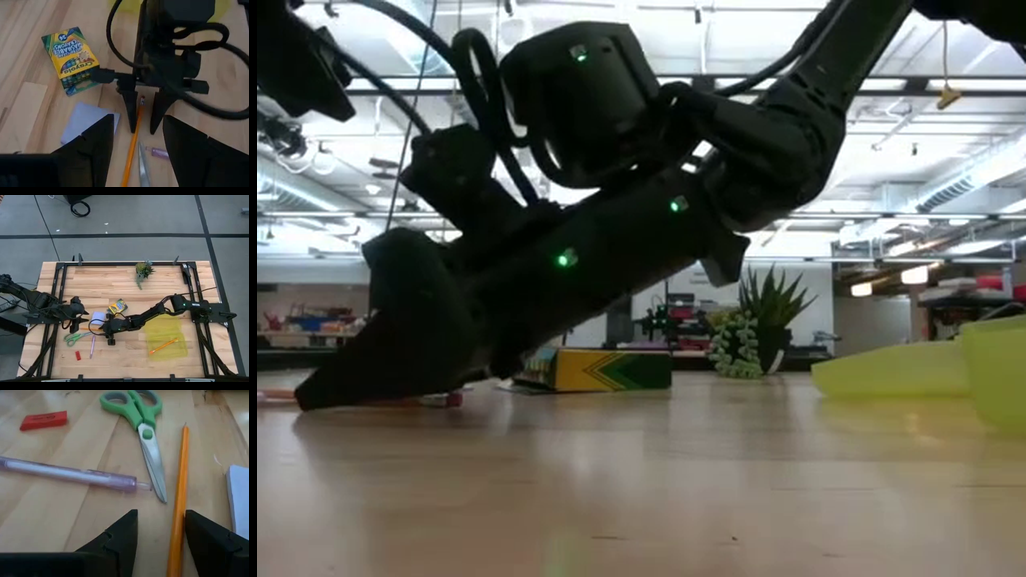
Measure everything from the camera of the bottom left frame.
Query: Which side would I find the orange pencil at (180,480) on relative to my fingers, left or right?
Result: Right
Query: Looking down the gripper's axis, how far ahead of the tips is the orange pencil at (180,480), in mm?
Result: 31 millimeters
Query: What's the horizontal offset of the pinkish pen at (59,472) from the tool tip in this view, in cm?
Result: Left: 8.1 centimeters
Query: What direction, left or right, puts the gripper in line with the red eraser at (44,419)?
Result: Left
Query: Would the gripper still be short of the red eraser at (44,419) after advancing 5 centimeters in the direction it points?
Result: Yes
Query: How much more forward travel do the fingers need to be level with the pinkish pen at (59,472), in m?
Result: 0.037 meters
